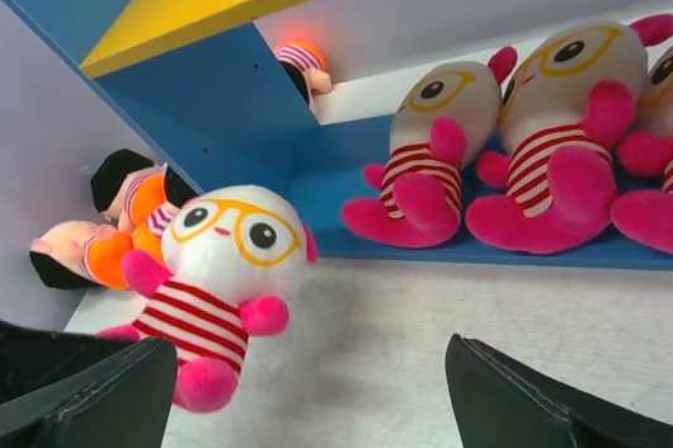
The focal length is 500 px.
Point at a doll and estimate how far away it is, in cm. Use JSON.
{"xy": [445, 121], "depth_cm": 39.6}
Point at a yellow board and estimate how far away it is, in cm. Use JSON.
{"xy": [177, 10], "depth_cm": 34.7}
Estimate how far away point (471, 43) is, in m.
0.624
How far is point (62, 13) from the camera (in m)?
0.387
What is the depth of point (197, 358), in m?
0.342
